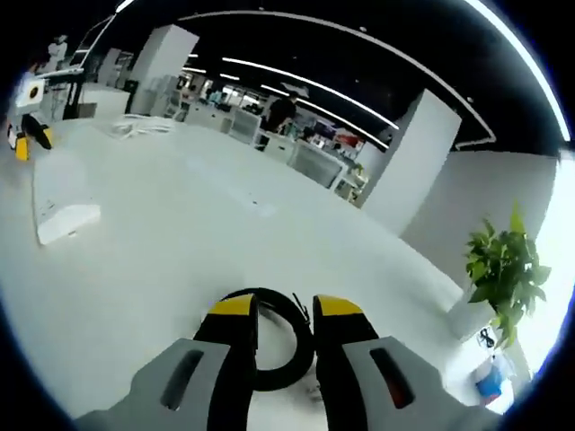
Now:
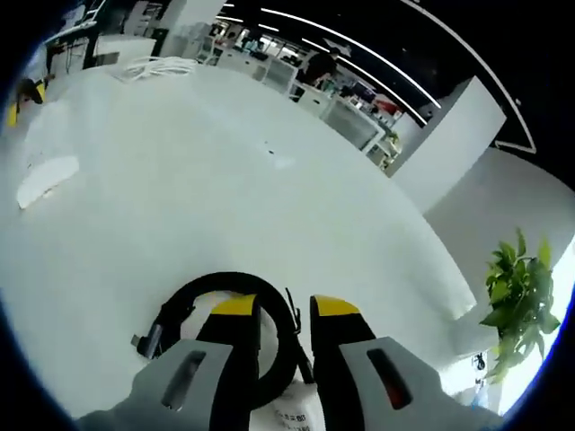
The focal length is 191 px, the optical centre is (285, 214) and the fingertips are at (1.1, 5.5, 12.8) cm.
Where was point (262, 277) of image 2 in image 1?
[271, 289]
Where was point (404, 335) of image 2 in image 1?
[405, 334]
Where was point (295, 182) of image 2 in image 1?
[279, 224]
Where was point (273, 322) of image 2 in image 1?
[288, 323]
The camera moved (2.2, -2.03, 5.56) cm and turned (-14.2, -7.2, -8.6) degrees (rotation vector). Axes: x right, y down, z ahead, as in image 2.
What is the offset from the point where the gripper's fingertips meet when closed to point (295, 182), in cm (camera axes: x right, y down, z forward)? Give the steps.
Same point in image 1: (279, 224)
Lens distortion: small
Corrected for the turn = (279, 224) rotated by (14.2, 7.2, 8.6) degrees = (305, 177)
Shift in x = 305 - 295 = 10 px
Pixels from centre = 305 - 285 = 20 px
Depth = (focal length * move right - pixels from centre * move ahead) / shift = (191 * 2.2 - 20 * 5.56) / 10 = (420.2 - 111.2) / 10 = 309 / 10 = 30.9 cm
Right of the camera = (x - centre x) * depth / focal length = (295 - 285) * 30.9 / 191 = 1.6 cm
Down from the camera = (y - centre y) * depth / focal length = (182 - 214) * 30.9 / 191 = -5.2 cm
Offset = (right, down, depth) - fingertips = (1.6, -5.2, 30.9) - (1.1, 5.5, 12.8) = (0.5, -10.7, 18.1) cm
Would closing now pinch that exact spot? no
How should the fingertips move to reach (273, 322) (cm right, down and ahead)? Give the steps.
Same point in image 1: (288, 323)
Lens distortion: significant, but it mostly cancels in the depth
Corrected for the turn = (288, 323) rotated by (14.2, 7.2, 8.6) degrees = (299, 268)
Shift in y = 268 - 322 = -54 px
Pixels from centre = 268 - 214 = 54 px
Depth = (focal length * move down - pixels from centre * move ahead) / shift = (191 * (-2.03) - 54 * 5.56) / (-54) = (-387.73 - 300.24) / (-54) = -687.97 / (-54) = 12.7 cm
Right of the camera ~ -0.9 cm
Down from the camera ~ 8.2 cm
Offset = (right, down, depth) - fingertips = (-0.9, 8.2, 12.7) - (1.1, 5.5, 12.8) = (-2.0, 2.7, -0.1) cm
Would closing now pinch that exact spot? no
